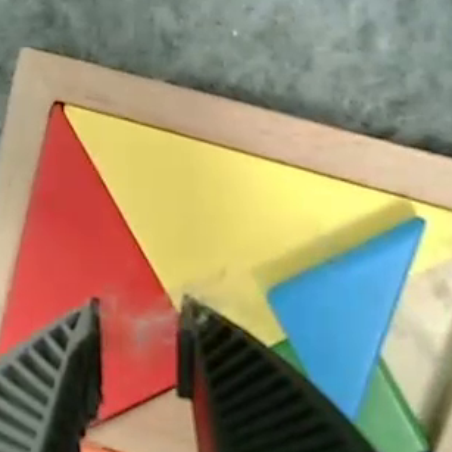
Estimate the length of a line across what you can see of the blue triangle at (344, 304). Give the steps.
Physical size ≈ 2.4 cm
Endpoints: (280, 282), (388, 320)
Apparent size = √((388 - 280)² + (320 - 282)²) = 114 px
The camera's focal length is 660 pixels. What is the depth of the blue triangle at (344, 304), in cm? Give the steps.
Depth = focal length × physical size / apparent size = 660 × 2.4 / 114 = 13.9 cm
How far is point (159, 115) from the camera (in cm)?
13.9
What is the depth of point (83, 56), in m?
0.142
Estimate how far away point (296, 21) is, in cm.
13.3
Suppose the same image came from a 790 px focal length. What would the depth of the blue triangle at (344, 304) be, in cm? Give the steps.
Depth = focal length × physical size / apparent size = 790 × 2.4 / 114 = 16.6 cm
